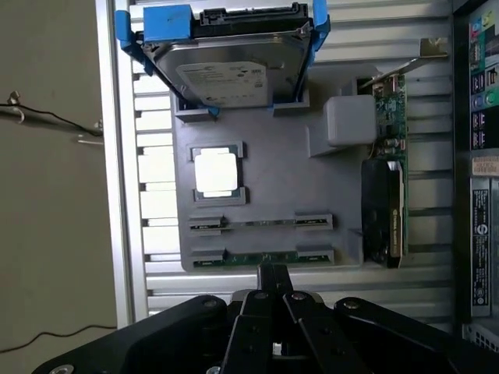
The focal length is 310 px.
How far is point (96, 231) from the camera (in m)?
1.27
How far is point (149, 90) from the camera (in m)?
0.34
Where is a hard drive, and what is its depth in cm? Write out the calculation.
Pixel: (222, 58)
Edge pixels: (135, 57), (313, 54)
Size in the image = √((313 − 135)² + (57 − 54)²) = 178 px
Actual size ≈ 11.1 cm
Depth = focal length × actual size ÷ size in the image = 310 × 11.1 ÷ 178 = 19.3 cm
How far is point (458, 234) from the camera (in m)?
0.31
